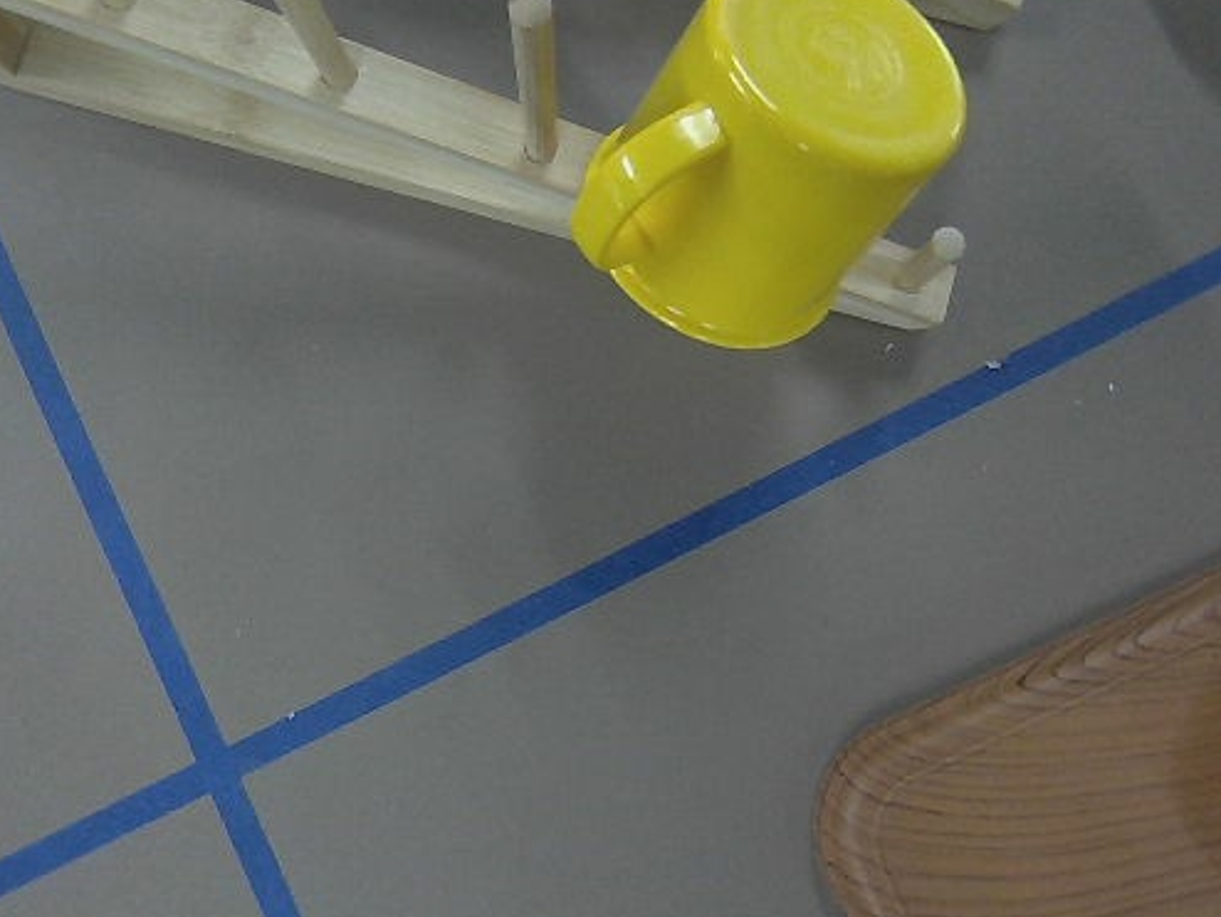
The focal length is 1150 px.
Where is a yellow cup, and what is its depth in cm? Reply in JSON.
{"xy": [804, 109], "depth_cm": 24.5}
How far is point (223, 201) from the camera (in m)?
0.37
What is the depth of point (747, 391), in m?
0.35
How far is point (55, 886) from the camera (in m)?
0.34
